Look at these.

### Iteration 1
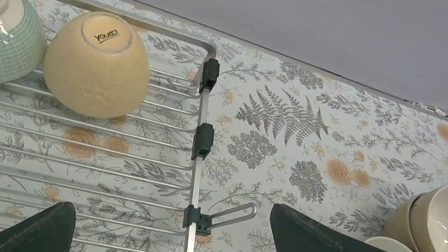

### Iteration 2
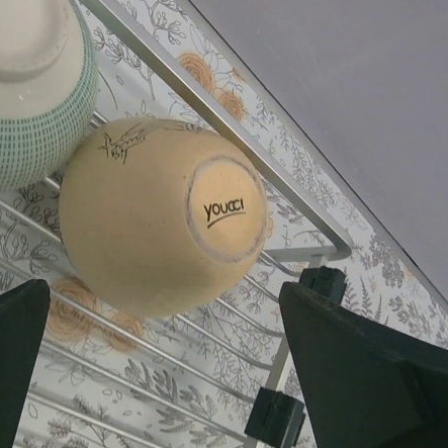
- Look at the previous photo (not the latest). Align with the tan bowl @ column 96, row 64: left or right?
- Left, judging by the image.
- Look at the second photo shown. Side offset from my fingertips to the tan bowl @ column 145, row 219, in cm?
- 0.8 cm left, more or less.
